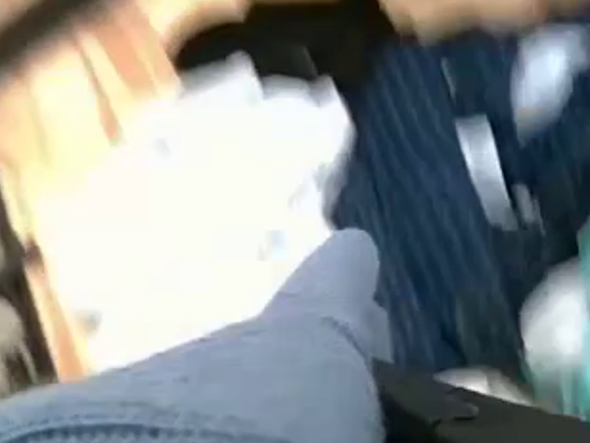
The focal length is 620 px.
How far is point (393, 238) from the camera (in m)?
0.36
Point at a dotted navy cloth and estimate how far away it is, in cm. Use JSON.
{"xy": [466, 267], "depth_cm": 36.0}
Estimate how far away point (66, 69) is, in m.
0.68
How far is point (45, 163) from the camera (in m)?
0.63
